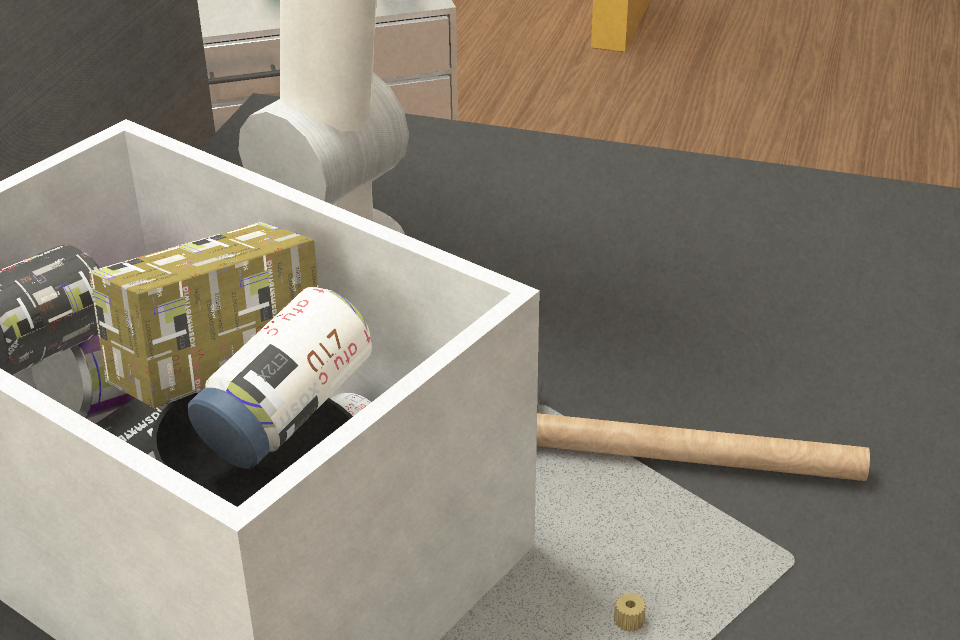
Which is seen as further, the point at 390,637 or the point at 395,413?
the point at 390,637

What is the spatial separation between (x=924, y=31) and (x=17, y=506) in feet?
11.440

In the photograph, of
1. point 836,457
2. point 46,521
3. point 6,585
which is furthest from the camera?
point 836,457

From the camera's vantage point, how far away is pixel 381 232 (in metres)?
0.909

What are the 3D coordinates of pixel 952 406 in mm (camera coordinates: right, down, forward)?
(377, 69, 1106)

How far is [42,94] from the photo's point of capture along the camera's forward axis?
1.270 metres

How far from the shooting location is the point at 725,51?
12.327ft

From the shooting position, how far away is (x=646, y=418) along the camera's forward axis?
109.7 centimetres

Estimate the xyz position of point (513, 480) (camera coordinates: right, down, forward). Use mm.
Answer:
(22, 106, 919)

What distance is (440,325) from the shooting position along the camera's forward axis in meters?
0.910

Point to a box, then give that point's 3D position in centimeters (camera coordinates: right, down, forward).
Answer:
[194,307], at (-17.5, -0.8, 85.0)

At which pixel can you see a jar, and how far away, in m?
(280, 377), 0.830 m

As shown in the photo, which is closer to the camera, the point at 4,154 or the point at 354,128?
the point at 354,128

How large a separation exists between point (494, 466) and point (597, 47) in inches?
118.78

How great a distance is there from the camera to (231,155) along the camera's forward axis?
1447 mm

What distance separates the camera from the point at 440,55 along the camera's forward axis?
2554 millimetres

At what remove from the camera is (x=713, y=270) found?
1265 mm

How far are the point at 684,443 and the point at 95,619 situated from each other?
0.440m

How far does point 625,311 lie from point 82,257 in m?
0.481
